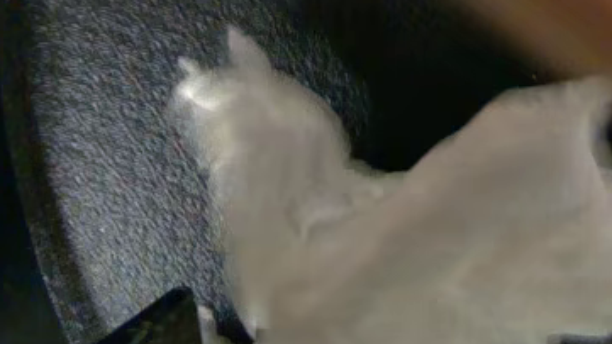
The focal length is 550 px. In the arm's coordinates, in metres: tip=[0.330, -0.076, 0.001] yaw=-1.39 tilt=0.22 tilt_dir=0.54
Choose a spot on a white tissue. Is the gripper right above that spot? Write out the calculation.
White tissue: at (414, 273)
Spot straight below the gripper: (380, 315)
Gap right in the image ~ 0.006 m
Gap up in the image ~ 0.014 m
Image right, in the arm's axes = (cos(yaw), sin(yaw)) = (cos(-1.39), sin(-1.39)) = (0.180, -0.984)
Image up, in the arm's axes = (-sin(yaw), cos(yaw)) = (0.984, 0.180)
Move = gap right * image right + gap up * image up = 0.006 * (0.180, -0.984) + 0.014 * (0.984, 0.180) = (0.015, -0.003) m
Target = tip + move = (0.330, -0.076) + (0.015, -0.003) = (0.345, -0.079) m
Length of the move = sqrt(0.015**2 + (-0.003)**2) = 0.015 m
Lined up (within 0.02 m)? 0.015 < 0.02, so yes
